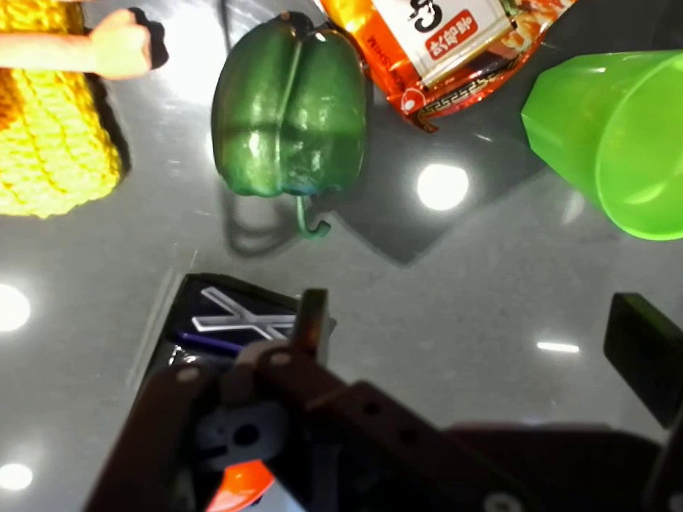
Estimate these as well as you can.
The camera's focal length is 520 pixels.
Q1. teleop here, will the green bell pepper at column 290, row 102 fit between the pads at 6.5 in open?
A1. yes

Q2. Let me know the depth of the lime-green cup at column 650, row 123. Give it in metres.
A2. around 0.280 m

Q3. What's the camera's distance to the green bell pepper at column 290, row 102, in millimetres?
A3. around 237 mm

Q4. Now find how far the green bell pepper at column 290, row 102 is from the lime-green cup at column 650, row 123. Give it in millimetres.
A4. around 191 mm

